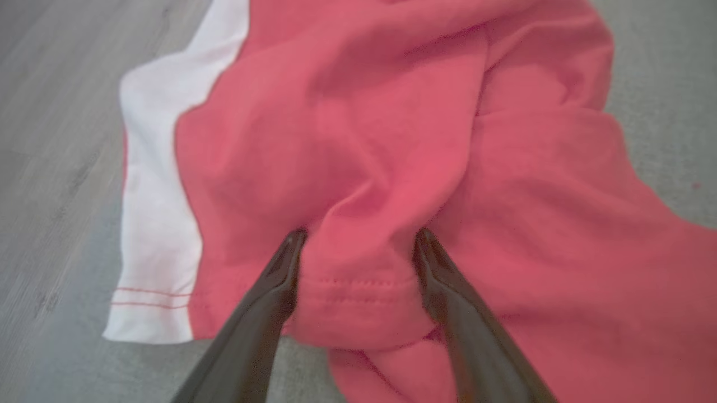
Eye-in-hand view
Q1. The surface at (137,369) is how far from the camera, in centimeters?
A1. Roughly 10.7cm from the viewpoint.

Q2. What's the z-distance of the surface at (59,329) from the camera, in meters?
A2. I'd estimate 0.122m.

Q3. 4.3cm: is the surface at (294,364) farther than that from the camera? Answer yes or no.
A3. Yes

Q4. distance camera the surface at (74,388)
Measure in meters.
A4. Close to 0.112m.

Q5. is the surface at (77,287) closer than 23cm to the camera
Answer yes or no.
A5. Yes

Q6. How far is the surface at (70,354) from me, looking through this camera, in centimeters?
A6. I'd estimate 11.7cm.

